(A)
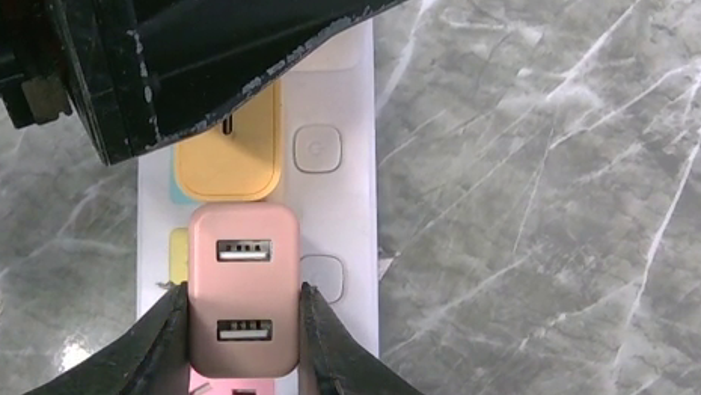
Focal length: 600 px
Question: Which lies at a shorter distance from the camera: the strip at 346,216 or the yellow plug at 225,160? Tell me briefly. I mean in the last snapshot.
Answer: The yellow plug.

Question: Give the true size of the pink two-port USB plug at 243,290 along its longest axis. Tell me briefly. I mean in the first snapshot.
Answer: I make the pink two-port USB plug at 243,290 about 39 millimetres.

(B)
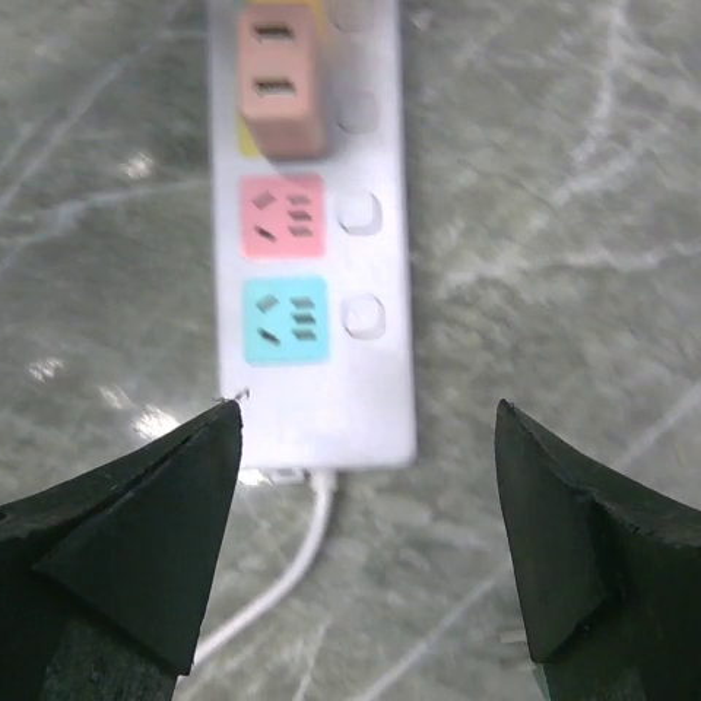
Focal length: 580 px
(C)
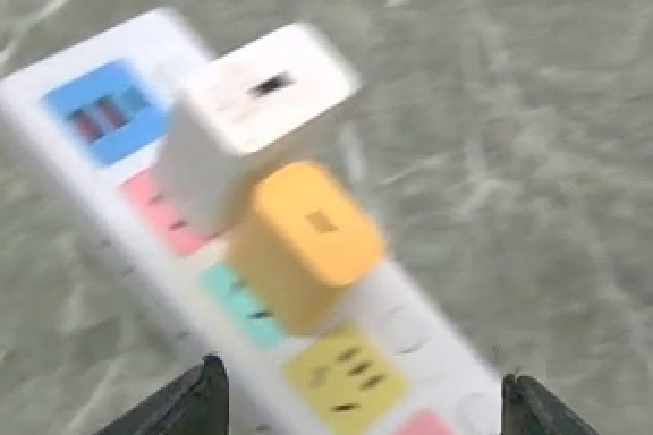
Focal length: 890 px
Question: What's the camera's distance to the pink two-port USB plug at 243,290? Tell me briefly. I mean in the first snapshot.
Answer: 134 millimetres, roughly.

